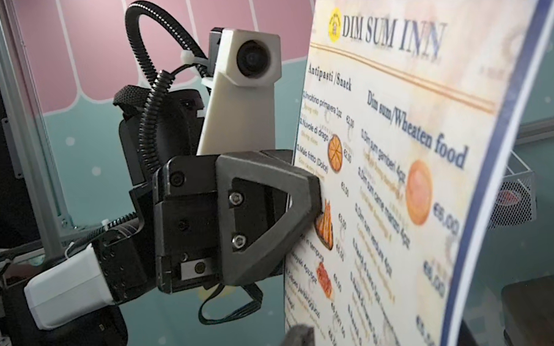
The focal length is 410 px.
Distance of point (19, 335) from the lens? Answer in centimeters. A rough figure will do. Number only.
50
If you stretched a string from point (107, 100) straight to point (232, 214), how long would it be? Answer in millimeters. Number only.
624
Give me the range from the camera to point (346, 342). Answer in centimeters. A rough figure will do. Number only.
15
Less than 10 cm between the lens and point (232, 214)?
No.
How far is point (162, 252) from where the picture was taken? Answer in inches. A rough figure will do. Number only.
9
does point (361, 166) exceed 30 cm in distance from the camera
No.
